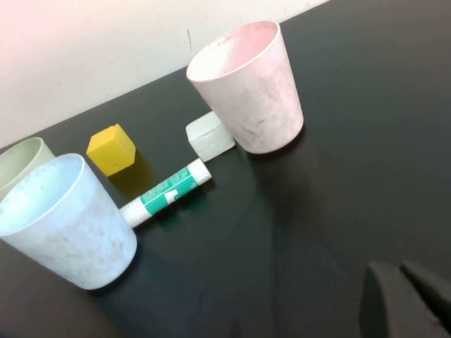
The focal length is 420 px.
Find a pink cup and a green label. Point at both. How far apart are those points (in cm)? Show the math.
Pink cup: pixel (242, 74), depth ~ 27.6 cm
Green label: pixel (180, 183), depth ~ 33.5 cm
Offset across the image ~ 8.5 cm
Depth offset = 33.5 - 27.6 = 5.9 cm
Distance = sqrt(offset across the image**2 + depth offset**2) = sqrt(8.5**2 + 5.9**2) = 10.3 cm
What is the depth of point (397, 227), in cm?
23.3
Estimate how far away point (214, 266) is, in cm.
27.4
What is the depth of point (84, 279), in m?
0.30
